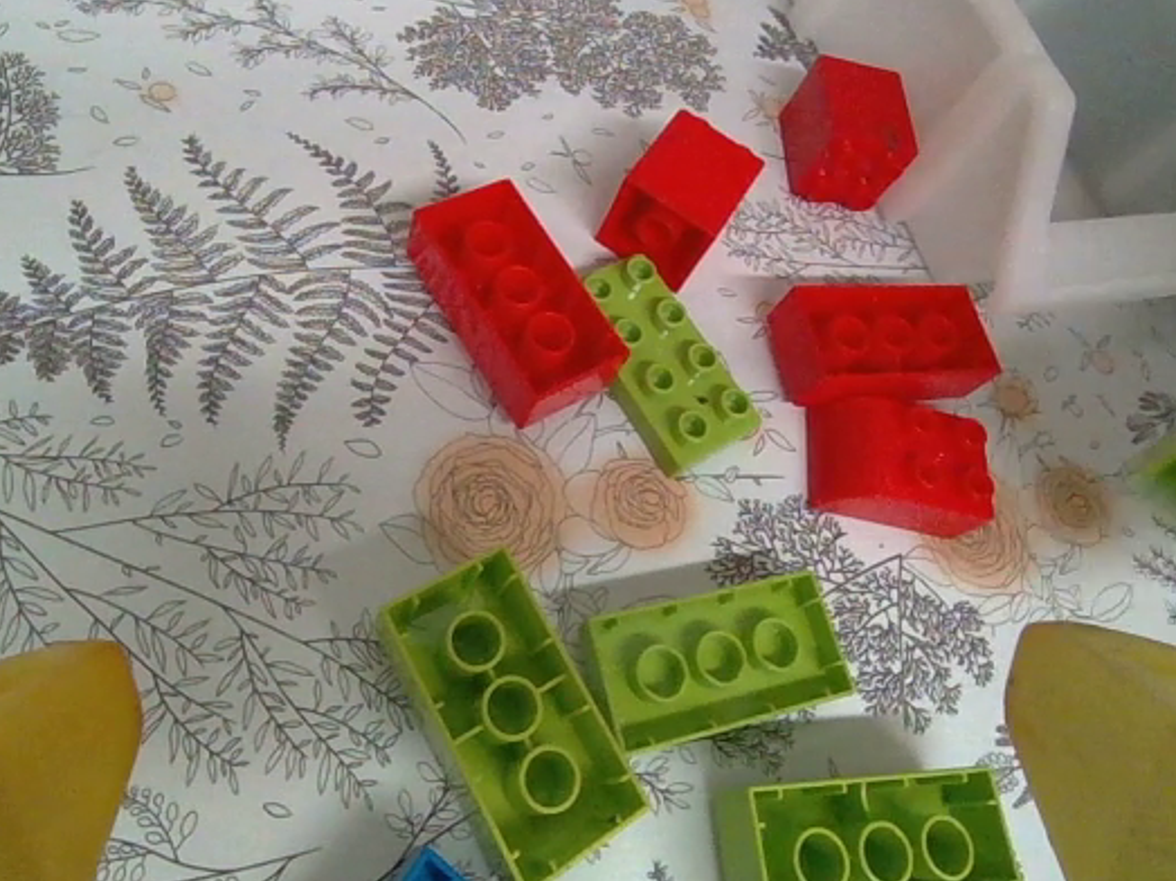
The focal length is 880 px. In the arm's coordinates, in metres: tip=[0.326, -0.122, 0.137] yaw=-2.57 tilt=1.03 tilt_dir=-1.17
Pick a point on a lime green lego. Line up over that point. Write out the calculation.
Lime green lego: at (513, 720)
Where the gripper would land: (422, 788)
Gap right in the image: about 0.017 m
Gap up in the image: about 0.013 m
Image right, in the arm's axes = (cos(yaw), sin(yaw)) = (cos(-2.57), sin(-2.57)) = (-0.841, -0.541)
Image up, in the arm's axes = (-sin(yaw), cos(yaw)) = (0.541, -0.841)
Move = gap right * image right + gap up * image up = 0.017 * (-0.841, -0.541) + 0.013 * (0.541, -0.841) = (-0.007, -0.020) m
Goal = tip + move = (0.326, -0.122) + (-0.007, -0.020) = (0.319, -0.142) m
Length of the move = sqrt((-0.007)^2 + (-0.020)^2) = 0.021 m
Lined up before the move (within 0.02 m)? 0.021 >= 0.02, so no
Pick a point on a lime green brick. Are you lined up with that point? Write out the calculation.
Lime green brick: at (738, 657)
Where the gripper would land: (422, 788)
Gap right in the image: about 0.074 m
Gap up in the image: about 0.030 m
Image right, in the arm's axes = (cos(yaw), sin(yaw)) = (cos(-2.57), sin(-2.57)) = (-0.841, -0.541)
Image up, in the arm's axes = (-sin(yaw), cos(yaw)) = (0.541, -0.841)
Move = gap right * image right + gap up * image up = 0.074 * (-0.841, -0.541) + 0.030 * (0.541, -0.841) = (-0.046, -0.065) m
Goal = tip + move = (0.326, -0.122) + (-0.046, -0.065) = (0.280, -0.187) m
Length of the move = sqrt((-0.046)^2 + (-0.065)^2) = 0.080 m
Lined up (within 0.02 m)? 0.080 >= 0.02, so no
